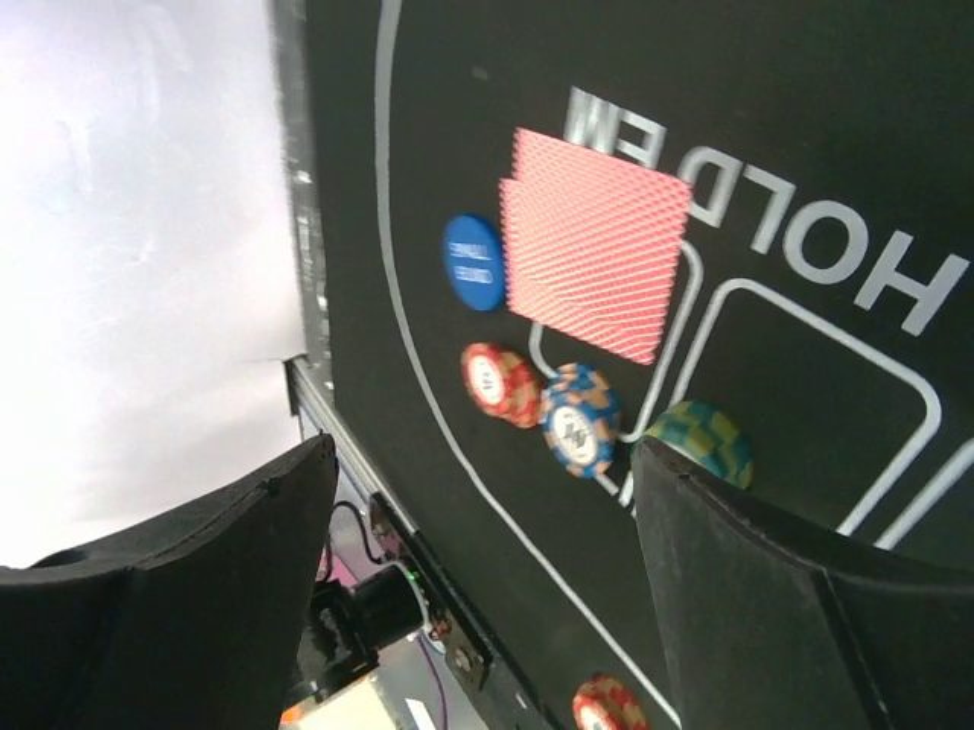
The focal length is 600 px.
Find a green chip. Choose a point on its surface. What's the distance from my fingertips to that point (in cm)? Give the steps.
Where the fingertips would meet: pixel (481, 450), depth: about 14.9 cm
Green chip: pixel (700, 441), depth: about 20.3 cm
Ahead = object depth - fingertip depth = 20.3 - 14.9 = 5.4 cm
Right of the fingertips: about 7.4 cm
Down from the fingertips: about 0.4 cm
Total distance = sqrt(ahead^2 + right^2 + down^2) = sqrt(5.4^2 + 7.4^2 + 0.4^2) = 9.2 cm
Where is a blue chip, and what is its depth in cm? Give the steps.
Location: (474, 260)
Edge pixels: (465, 214), (484, 311)
Apparent size = sqrt((484 - 465)^2 + (311 - 214)^2) = 99 px
True size: about 4.9 cm
Depth = focal length * true size / apparent size = 600 * 4.9 / 99 = 29.7 cm
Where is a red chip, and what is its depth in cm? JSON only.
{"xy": [499, 380], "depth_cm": 30.2}
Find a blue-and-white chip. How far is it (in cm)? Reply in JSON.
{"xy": [579, 420], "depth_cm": 25.7}
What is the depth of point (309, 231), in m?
0.505
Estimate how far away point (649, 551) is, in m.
0.132
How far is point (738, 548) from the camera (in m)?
0.085
